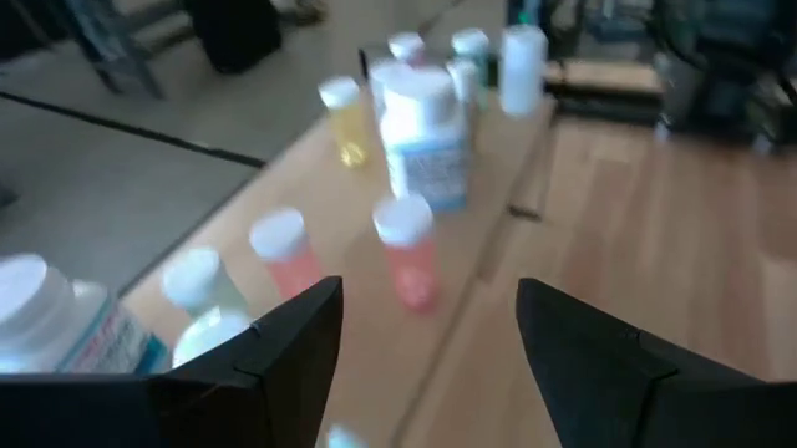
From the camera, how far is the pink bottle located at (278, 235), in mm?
185
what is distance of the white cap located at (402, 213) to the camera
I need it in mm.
181
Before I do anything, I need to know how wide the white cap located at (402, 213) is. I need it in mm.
27
